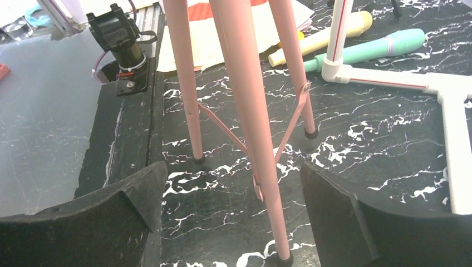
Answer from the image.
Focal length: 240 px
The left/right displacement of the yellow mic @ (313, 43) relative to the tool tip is 17 cm to the right.
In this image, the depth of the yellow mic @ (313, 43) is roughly 50 cm.
